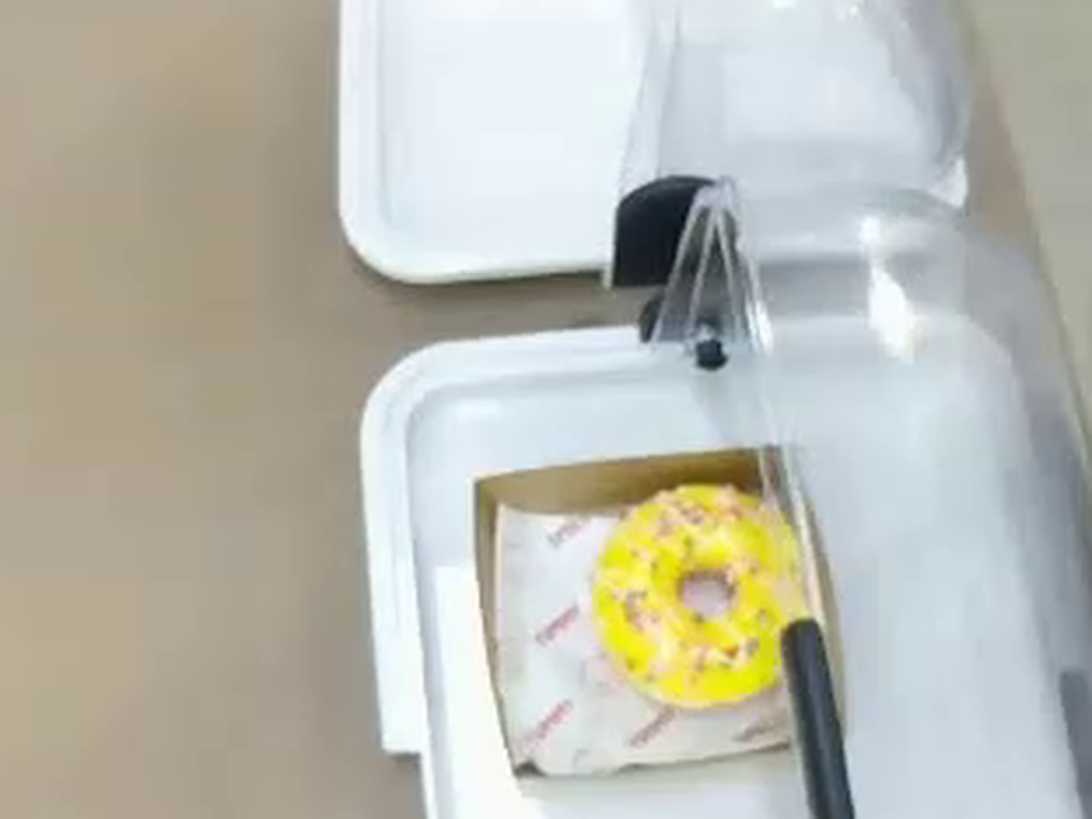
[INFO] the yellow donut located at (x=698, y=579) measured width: 87mm
